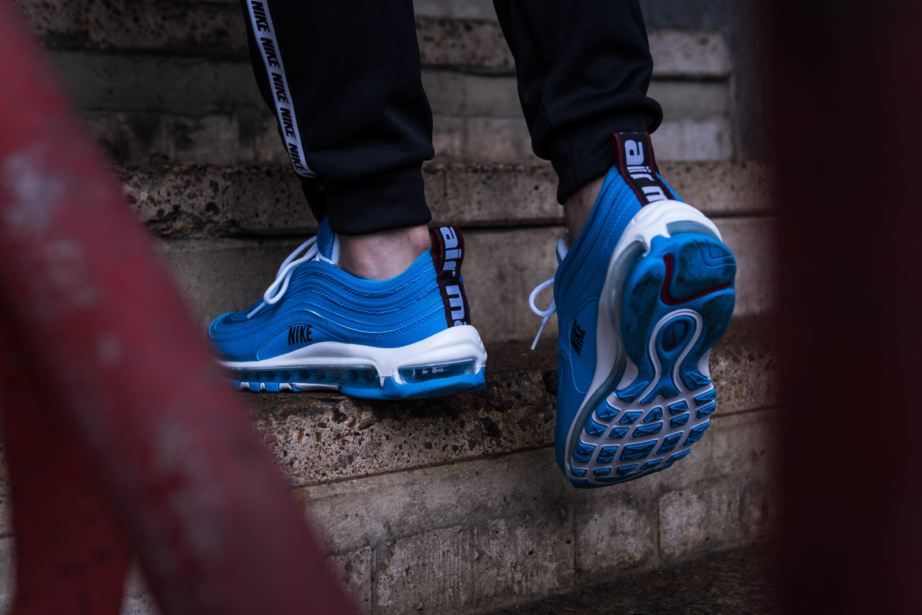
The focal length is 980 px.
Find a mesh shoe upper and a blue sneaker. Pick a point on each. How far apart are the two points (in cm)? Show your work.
Mesh shoe upper: at (336, 310), depth ≈ 84.6 cm
Blue sneaker: at (637, 327), depth ≈ 69.6 cm
Offset across the image ≈ 23.3 cm
Depth offset = 84.6 − 69.6 = 15.0 cm
Straight-line distance = √(offset across the image² + depth offset²) = √(23.3² + 15.0²) = 27.7 cm
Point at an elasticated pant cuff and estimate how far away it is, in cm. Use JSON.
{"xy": [378, 203], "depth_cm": 81.0}
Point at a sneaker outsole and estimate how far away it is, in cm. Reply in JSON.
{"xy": [658, 362], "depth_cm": 71.8}
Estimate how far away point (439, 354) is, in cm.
79.2
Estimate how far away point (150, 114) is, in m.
1.223
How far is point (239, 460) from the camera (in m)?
0.370
